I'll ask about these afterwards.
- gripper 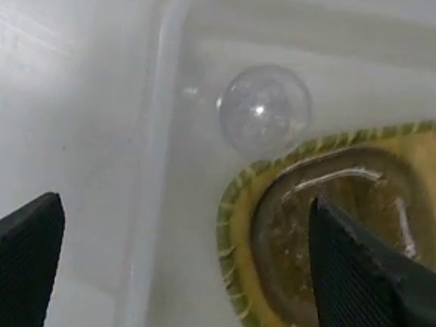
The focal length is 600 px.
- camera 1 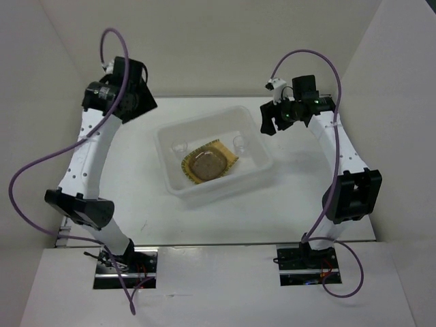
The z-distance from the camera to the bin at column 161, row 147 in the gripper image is 46.0 cm.
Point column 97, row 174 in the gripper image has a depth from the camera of 45.4 cm.
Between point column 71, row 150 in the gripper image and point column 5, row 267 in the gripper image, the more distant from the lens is point column 71, row 150 in the gripper image.
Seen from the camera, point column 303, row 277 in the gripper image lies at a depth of 46.2 cm.
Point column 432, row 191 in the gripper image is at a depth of 48.0 cm.
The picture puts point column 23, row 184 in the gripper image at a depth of 44.3 cm.
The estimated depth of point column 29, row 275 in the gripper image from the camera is 12.2 cm.
